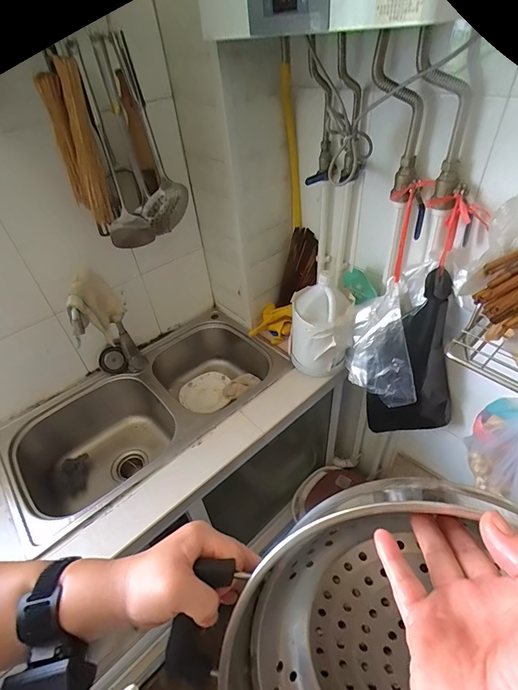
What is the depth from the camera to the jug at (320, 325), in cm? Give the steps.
Edge pixels: (324, 272), (319, 377)
Real size parallel to the image plane ≈ 27.2 cm
Apparent size = √((324 - 319)² + (377 - 272)²) = 105 px
Focal length ≈ 360 px
Distance from the camera = focal length · real size / apparent size = 360 · 27.2 / 105 = 93.3 cm
